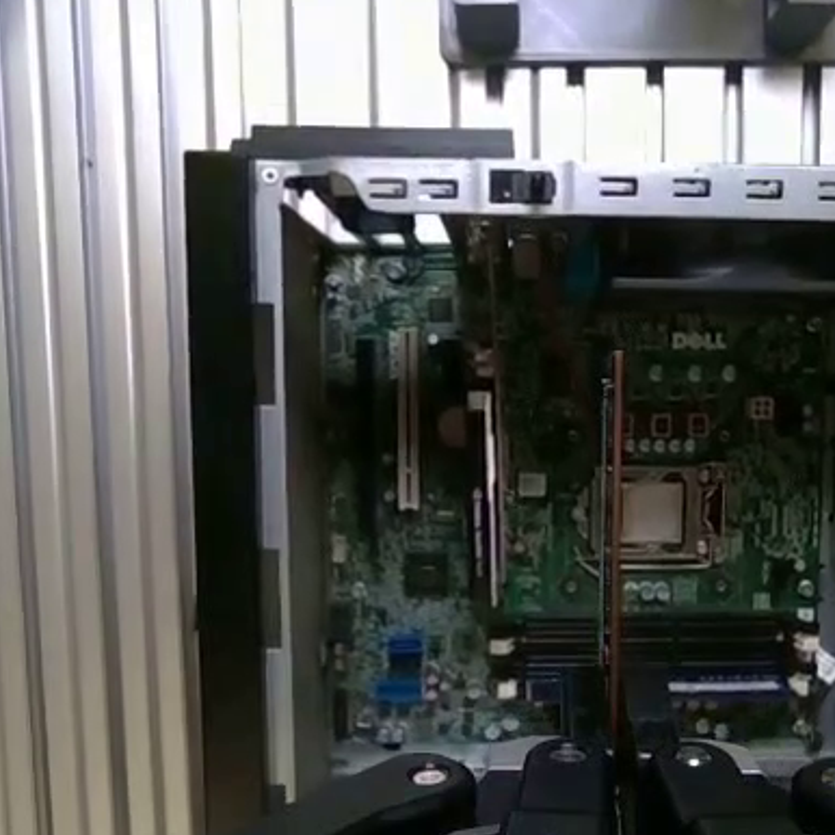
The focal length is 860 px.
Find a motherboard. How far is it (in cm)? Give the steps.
Location: (433, 565)
Edges: (329, 495), (820, 486)
Apparent size = sqrt((820 - 329)**2 + (495 - 486)**2) = 491 px
Actual size ~ 24.3 cm
Depth = focal length * actual size / apparent size = 860 * 24.3 / 491 = 42.6 cm
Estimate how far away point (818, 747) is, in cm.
43.5
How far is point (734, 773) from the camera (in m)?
0.113
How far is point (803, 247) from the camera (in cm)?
27.8
